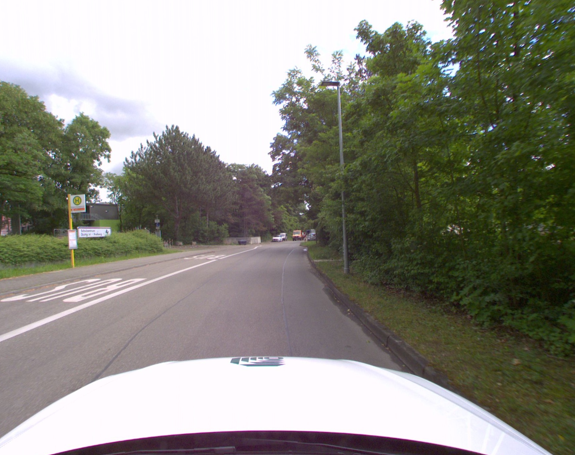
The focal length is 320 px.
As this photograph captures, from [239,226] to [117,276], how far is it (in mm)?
47452

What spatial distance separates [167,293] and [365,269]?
216 inches

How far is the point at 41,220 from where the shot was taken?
40.0m

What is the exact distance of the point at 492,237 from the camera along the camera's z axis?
507 centimetres

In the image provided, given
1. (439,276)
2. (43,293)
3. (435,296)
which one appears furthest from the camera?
(43,293)

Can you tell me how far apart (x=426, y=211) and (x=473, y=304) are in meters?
1.70

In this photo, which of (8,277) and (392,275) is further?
(8,277)

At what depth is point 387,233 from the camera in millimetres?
8123

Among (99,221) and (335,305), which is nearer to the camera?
(335,305)

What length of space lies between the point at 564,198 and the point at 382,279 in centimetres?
463

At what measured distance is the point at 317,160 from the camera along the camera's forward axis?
1143 centimetres

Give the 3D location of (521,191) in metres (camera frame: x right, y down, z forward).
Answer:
(2.72, -0.41, 4.16)

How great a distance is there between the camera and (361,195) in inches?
339

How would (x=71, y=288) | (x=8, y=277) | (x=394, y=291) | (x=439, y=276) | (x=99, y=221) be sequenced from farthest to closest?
(x=99, y=221) → (x=8, y=277) → (x=71, y=288) → (x=394, y=291) → (x=439, y=276)

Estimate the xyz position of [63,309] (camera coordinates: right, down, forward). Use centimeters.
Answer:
(-464, 167, 618)

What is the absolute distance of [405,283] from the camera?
23.7 feet

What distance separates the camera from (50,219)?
4081cm

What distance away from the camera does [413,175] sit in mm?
7311

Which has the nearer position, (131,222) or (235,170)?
(131,222)

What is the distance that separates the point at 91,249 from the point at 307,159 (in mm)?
13351

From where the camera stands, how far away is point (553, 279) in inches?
182

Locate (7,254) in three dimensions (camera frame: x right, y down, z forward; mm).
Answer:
(-11347, 1053, 11882)

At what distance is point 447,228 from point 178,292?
6340mm
